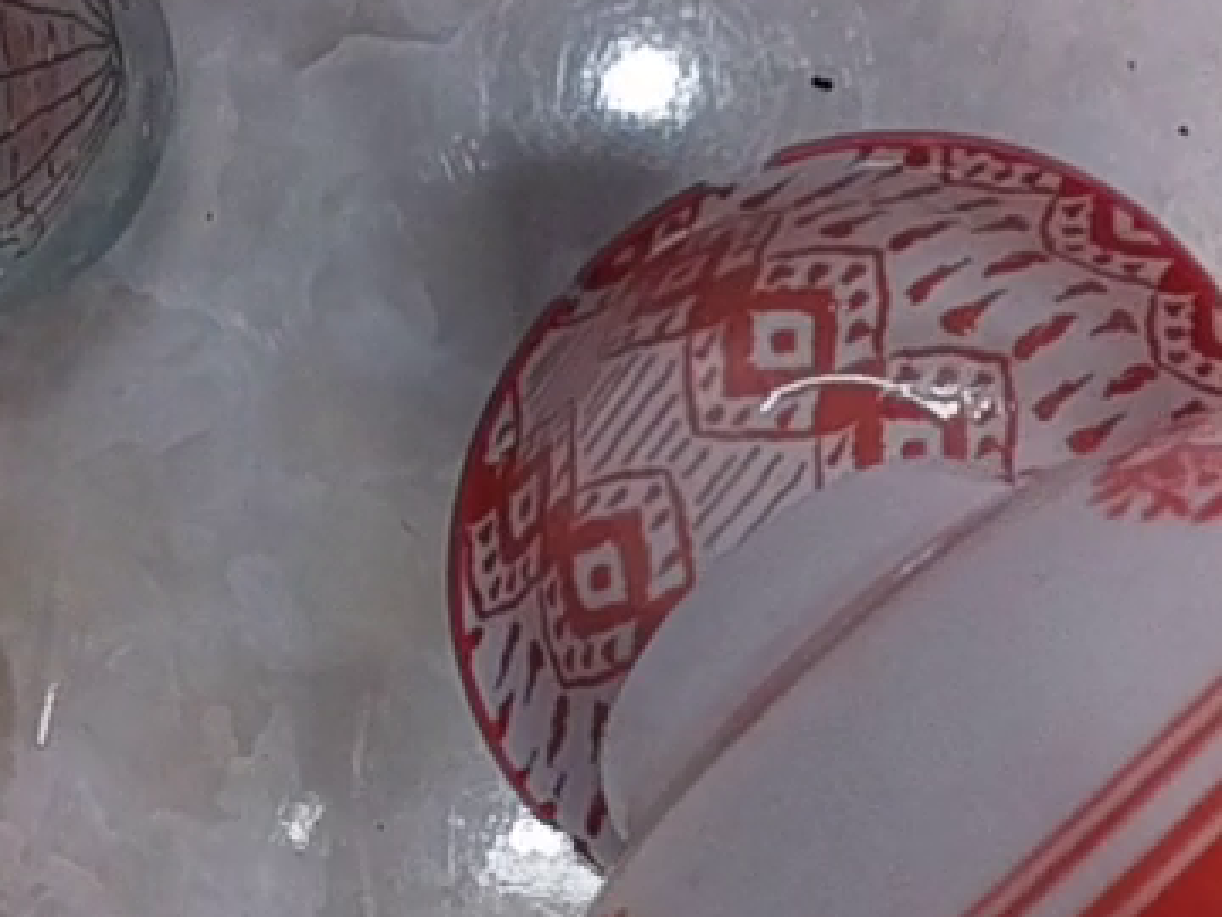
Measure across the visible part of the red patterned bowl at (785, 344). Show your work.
Actual span ≈ 10.7 cm
Opposite edges: (455, 663), (1115, 190)
Apparent span = √((1115 - 455)² + (663 - 190)²) = 812 px
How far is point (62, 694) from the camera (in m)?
0.221
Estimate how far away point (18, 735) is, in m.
0.223
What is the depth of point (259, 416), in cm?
20.9
